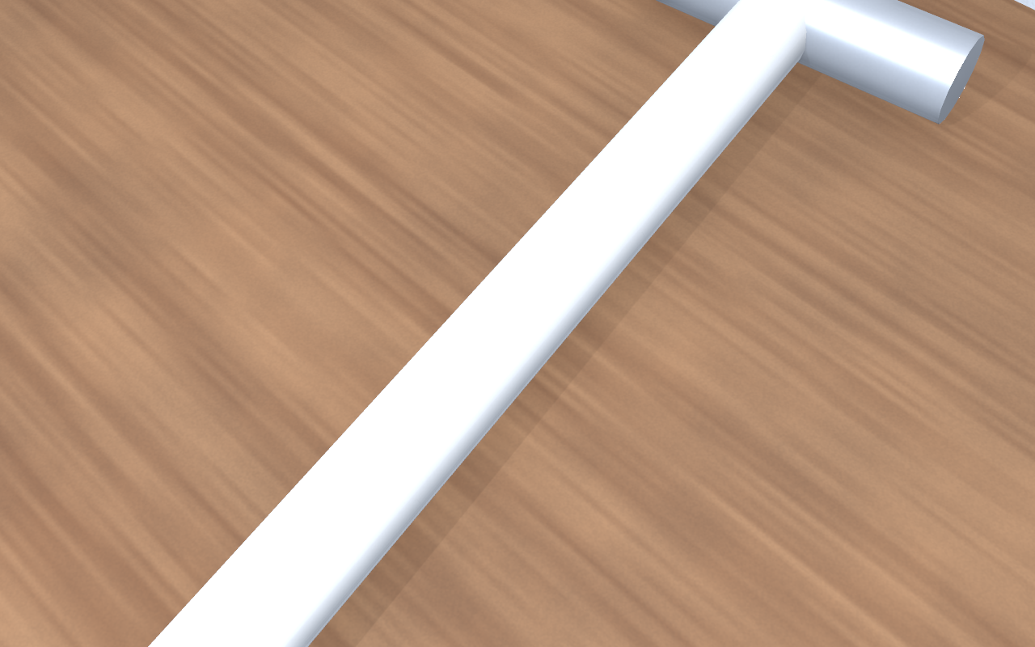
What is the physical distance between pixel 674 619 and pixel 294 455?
98 millimetres

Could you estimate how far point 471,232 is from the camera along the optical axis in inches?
13.31

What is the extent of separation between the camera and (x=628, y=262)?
1.047 ft

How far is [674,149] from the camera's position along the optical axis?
32.3cm

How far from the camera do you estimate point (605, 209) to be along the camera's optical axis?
0.309 metres

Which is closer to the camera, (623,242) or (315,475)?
(315,475)

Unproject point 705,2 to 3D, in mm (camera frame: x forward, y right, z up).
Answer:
(371, 56, 96)

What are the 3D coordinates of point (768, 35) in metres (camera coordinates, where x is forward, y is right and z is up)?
(0.347, 0.071, 0.081)

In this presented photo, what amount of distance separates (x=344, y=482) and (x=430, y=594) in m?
0.034

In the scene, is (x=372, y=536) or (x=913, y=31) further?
(x=913, y=31)

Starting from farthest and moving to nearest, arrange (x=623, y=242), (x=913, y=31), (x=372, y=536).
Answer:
(x=913, y=31) > (x=623, y=242) > (x=372, y=536)

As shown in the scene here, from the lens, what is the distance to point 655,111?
0.330 meters

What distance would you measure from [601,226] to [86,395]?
0.135m

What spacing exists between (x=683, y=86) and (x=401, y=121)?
8.4cm

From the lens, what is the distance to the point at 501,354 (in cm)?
28.6

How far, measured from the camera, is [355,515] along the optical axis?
0.859 ft

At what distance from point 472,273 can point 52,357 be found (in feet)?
0.361

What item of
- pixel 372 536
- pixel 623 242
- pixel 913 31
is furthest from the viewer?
pixel 913 31

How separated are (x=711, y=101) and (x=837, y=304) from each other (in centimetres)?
6.4

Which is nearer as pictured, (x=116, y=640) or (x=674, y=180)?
(x=116, y=640)

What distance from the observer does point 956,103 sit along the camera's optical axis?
0.365 metres

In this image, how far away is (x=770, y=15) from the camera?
0.350m

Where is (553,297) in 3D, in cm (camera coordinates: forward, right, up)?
(29.6, 0.9, 0.6)
